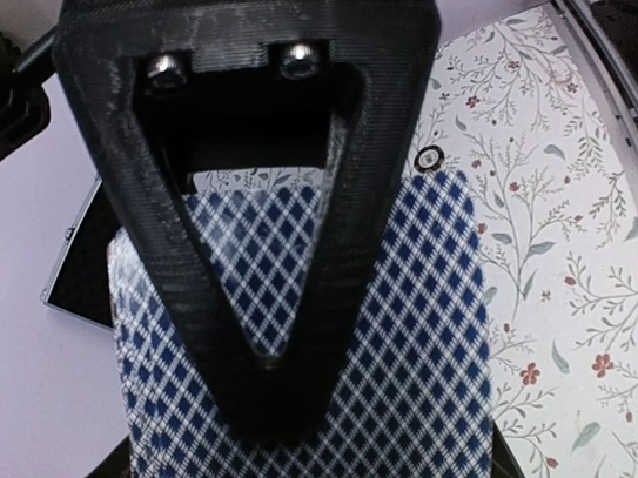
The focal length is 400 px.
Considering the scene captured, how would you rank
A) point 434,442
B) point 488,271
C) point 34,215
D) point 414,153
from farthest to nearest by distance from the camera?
point 34,215
point 414,153
point 488,271
point 434,442

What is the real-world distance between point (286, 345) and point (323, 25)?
0.169 feet

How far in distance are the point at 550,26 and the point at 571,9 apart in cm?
5.2

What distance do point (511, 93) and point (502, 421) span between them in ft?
1.18

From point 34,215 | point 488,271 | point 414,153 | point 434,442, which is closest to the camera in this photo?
point 434,442

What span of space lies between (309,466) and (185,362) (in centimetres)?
2.9

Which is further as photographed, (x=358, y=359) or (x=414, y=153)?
(x=414, y=153)

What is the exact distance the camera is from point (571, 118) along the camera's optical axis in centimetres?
36.0

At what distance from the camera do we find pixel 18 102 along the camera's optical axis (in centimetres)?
7.7

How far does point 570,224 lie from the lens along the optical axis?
322 millimetres

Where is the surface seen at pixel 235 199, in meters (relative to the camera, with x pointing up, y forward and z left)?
(0.007, 0.070, 0.015)

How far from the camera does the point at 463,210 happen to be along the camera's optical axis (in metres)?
0.06

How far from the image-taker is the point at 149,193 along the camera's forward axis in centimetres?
5.9

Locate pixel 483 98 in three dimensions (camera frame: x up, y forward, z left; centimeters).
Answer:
(17.3, 45.0, -20.6)

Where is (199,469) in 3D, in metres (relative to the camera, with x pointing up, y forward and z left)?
(-0.042, 0.063, 0.021)

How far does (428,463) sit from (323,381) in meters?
0.02

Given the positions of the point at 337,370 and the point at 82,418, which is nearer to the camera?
the point at 337,370

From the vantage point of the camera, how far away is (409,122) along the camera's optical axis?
6.3 centimetres

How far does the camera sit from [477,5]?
50.0 centimetres

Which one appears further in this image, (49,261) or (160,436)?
(49,261)

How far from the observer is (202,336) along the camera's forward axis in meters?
0.06

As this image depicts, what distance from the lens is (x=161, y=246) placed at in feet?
0.20

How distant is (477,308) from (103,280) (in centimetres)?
55.9
